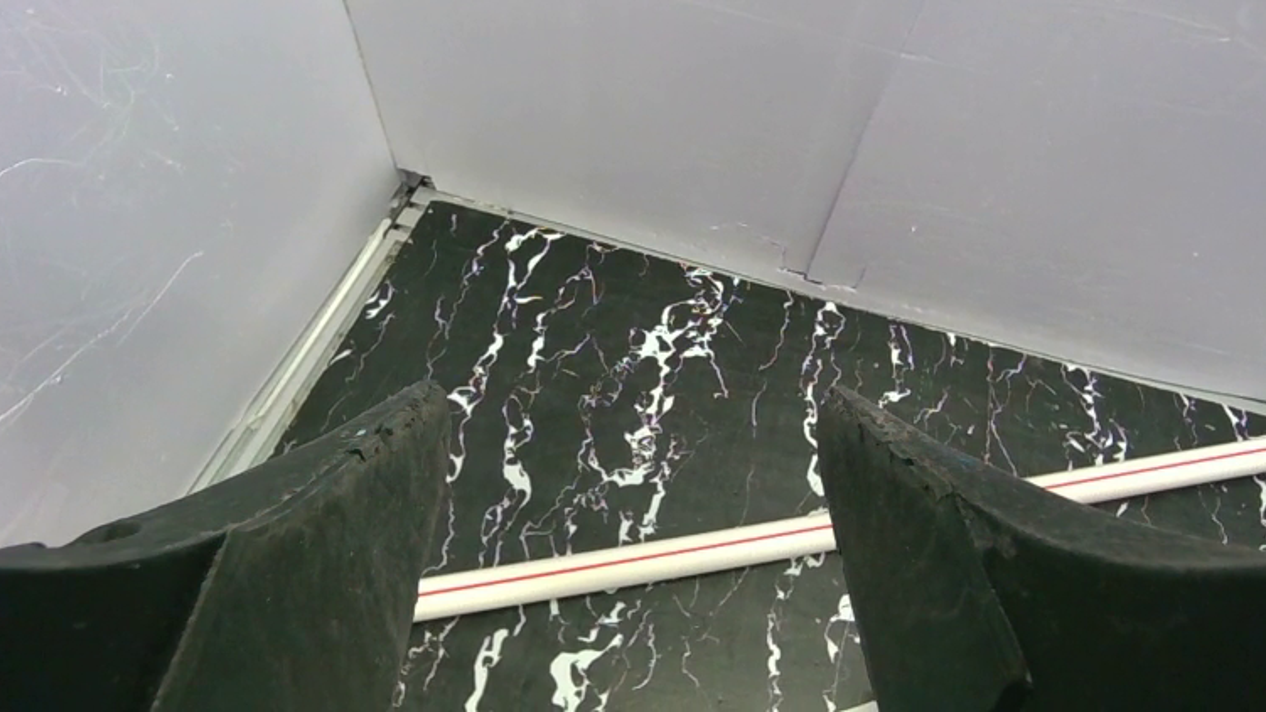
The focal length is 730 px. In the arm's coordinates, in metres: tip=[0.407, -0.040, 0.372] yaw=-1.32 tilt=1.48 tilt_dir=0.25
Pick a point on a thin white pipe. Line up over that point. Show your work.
Thin white pipe: at (638, 564)
Spot straight below the gripper: (605, 676)
Offset right in the picture: about 0.020 m
Offset up in the picture: about 0.065 m
Picture right, in the arm's axes = (cos(yaw), sin(yaw)) = (cos(-1.32), sin(-1.32)) = (0.248, -0.969)
Picture up, in the arm's axes = (-sin(yaw), cos(yaw)) = (0.969, 0.248)
Move = offset right * picture right + offset up * picture up = 0.020 * (0.248, -0.969) + 0.065 * (0.969, 0.248) = (0.068, -0.003) m
New position = tip + move = (0.407, -0.040) + (0.068, -0.003) = (0.475, -0.043) m
Length of the move = sqrt(0.068^2 + (-0.003)^2) = 0.068 m
Already lined up (within 0.02 m)? 0.068 >= 0.02, so no
